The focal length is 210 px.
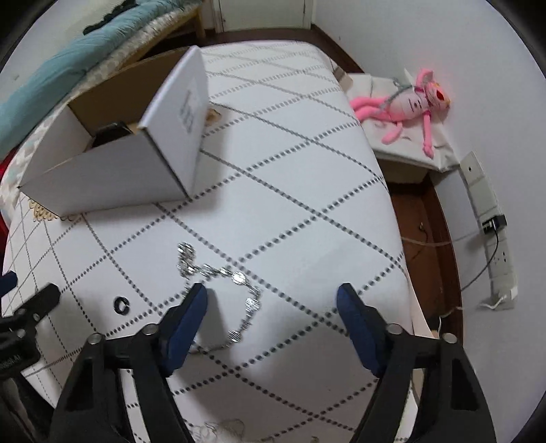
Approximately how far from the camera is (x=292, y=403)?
95 mm

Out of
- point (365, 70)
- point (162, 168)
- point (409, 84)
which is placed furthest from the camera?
point (365, 70)

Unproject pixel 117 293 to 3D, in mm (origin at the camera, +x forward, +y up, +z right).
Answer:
(118, -45, -112)

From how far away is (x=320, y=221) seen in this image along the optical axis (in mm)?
135

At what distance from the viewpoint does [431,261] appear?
55.1 centimetres

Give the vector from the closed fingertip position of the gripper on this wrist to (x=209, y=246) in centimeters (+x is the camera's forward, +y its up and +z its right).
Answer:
(0.1, 2.7, -4.1)

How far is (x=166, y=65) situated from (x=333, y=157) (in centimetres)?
17.2

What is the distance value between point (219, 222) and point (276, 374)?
0.10 meters

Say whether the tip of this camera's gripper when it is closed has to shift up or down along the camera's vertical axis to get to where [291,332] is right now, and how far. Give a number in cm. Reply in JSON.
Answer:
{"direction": "down", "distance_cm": 2.2}

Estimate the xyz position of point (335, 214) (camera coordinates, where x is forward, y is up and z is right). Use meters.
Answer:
(0.136, 0.011, 0.043)

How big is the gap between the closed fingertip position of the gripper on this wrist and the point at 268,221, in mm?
44

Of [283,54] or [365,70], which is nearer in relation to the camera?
[283,54]

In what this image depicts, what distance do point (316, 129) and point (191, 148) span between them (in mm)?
104

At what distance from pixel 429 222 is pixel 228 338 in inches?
30.23

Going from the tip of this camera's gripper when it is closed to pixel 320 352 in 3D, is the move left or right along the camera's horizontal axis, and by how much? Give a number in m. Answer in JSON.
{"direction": "right", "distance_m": 0.028}

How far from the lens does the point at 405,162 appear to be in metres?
0.48

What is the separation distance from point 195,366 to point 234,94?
24.4cm

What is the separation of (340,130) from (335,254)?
112 mm

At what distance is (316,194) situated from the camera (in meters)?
0.14

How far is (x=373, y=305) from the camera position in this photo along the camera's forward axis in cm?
11.4

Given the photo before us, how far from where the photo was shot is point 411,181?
559mm

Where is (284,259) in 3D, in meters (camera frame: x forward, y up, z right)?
(0.127, -0.017, 0.008)

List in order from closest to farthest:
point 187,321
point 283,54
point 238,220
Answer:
point 187,321 < point 238,220 < point 283,54

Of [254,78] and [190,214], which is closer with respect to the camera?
[190,214]

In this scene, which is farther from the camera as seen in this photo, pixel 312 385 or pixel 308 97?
pixel 308 97

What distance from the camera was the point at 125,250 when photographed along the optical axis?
12.9 cm

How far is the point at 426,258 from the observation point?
21.87 inches
